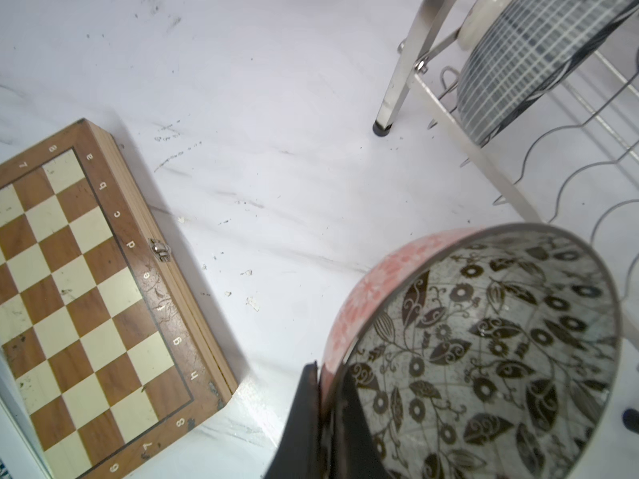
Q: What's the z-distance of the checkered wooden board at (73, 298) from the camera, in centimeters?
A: 20.1 cm
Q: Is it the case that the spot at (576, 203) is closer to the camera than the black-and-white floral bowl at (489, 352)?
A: nope
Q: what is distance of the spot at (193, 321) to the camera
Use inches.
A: 8.3 in
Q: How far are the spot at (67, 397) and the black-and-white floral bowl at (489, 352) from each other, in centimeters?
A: 27.1 cm
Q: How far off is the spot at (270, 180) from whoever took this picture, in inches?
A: 9.5 in
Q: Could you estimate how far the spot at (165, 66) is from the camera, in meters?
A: 0.251 m
